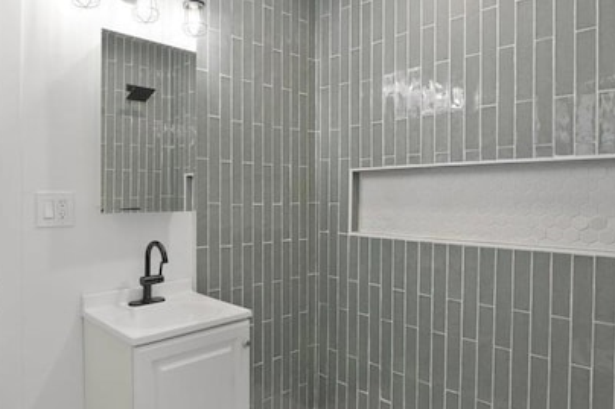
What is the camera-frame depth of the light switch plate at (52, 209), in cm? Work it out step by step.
Opposite edges: (35, 209), (74, 209)
Actual size across the view ≈ 14.6 cm
Size in pixels = 74 - 35 = 39 px
Focal length ≈ 440 px
Depth = focal length · actual size / size in pixels = 440 · 14.6 / 39 = 164.7 cm
